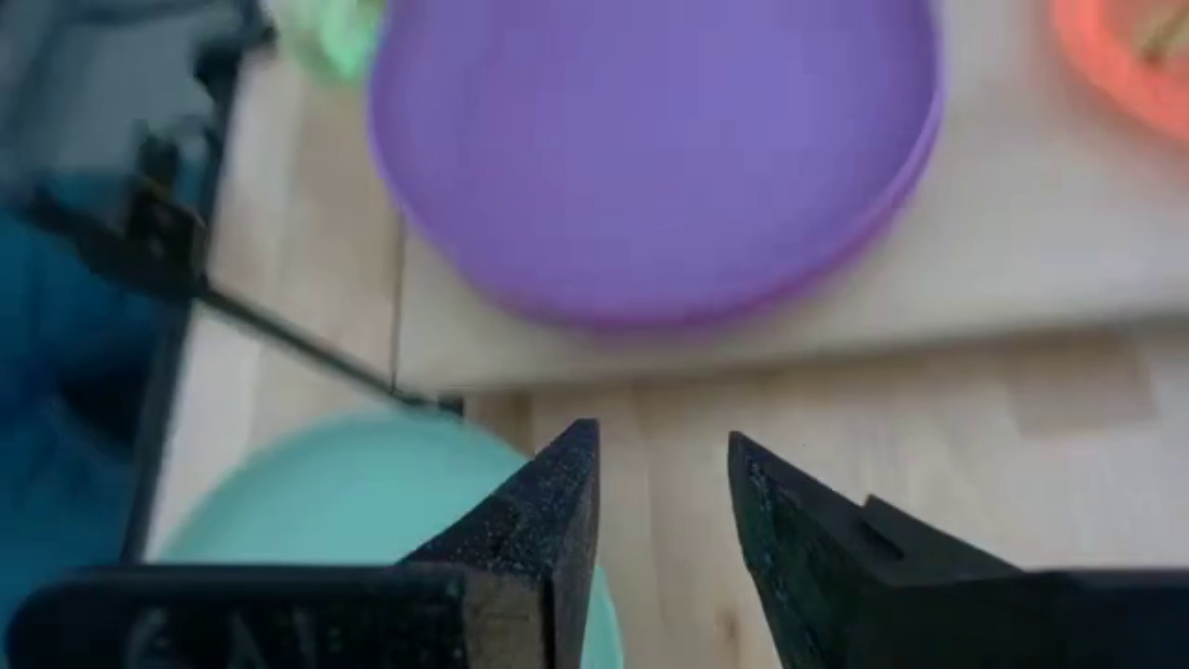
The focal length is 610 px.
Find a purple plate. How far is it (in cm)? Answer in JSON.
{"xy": [651, 155], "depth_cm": 22.0}
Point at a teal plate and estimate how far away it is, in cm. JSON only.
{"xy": [365, 484], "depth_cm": 25.3}
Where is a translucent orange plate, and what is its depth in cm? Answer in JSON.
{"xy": [1108, 28], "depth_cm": 22.7}
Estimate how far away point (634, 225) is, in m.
0.211
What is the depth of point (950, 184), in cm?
21.9
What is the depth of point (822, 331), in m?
0.209
